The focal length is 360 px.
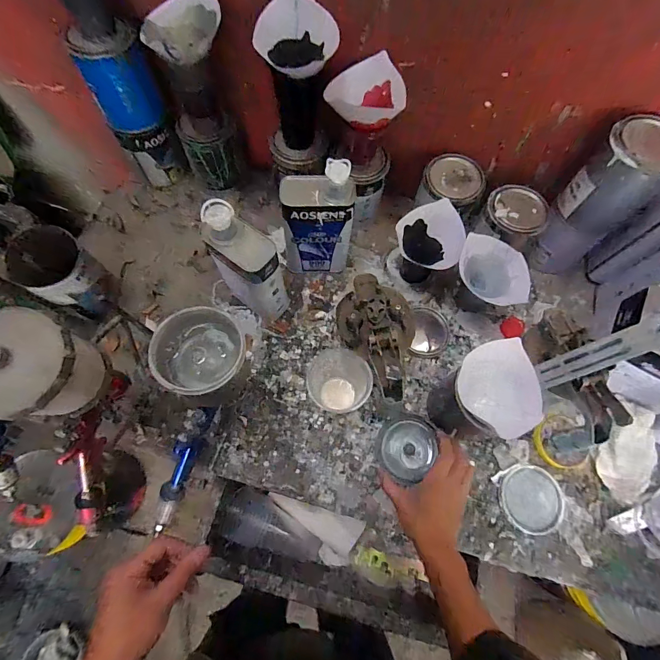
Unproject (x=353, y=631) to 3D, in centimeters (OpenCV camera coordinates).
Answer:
(3.4, 42.9, 50.6)

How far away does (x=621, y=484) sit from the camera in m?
0.558

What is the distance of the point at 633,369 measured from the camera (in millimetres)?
517

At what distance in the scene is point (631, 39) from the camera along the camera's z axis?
0.447m

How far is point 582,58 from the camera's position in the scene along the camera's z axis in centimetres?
48.1

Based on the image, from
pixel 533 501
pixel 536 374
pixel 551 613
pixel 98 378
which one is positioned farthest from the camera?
pixel 551 613

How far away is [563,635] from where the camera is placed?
955mm

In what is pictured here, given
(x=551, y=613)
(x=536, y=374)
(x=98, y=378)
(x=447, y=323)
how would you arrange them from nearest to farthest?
1. (x=98, y=378)
2. (x=536, y=374)
3. (x=447, y=323)
4. (x=551, y=613)

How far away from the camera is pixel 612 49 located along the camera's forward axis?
46.2 centimetres

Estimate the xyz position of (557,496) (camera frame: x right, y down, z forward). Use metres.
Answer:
(0.352, 0.257, 0.549)

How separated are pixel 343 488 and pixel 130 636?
0.310 m

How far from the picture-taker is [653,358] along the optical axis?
0.478m

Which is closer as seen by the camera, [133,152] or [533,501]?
[533,501]

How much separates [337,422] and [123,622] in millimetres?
348

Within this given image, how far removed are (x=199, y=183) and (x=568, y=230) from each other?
702mm

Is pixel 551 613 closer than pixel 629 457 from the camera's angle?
No

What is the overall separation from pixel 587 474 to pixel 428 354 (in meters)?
0.307

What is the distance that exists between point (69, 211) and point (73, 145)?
0.675ft

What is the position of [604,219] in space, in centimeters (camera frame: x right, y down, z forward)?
(44.0, -17.6, 56.9)

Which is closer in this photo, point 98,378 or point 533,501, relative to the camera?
point 98,378

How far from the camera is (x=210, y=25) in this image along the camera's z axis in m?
0.499

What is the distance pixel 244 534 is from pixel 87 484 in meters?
0.268

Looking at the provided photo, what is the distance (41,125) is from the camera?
895 mm
